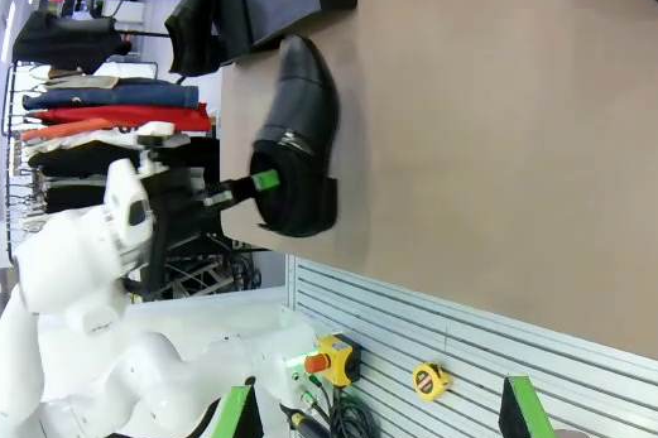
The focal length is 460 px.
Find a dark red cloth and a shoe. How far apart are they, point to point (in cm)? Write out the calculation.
Dark red cloth: pixel (186, 119), depth: about 177.4 cm
Shoe: pixel (292, 144), depth: about 55.4 cm
Difference in the image plane: about 81.7 cm
Depth difference = 177.4 - 55.4 = 122.0 cm
Straight-line distance = sqrt(difference in the image plane^2 + depth difference^2) = sqrt(81.7^2 + 122.0^2) = 146.8 cm
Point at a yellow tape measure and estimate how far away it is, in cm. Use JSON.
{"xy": [430, 380], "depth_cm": 71.6}
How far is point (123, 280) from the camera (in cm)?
48.4
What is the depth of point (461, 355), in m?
0.687
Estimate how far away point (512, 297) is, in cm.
44.5
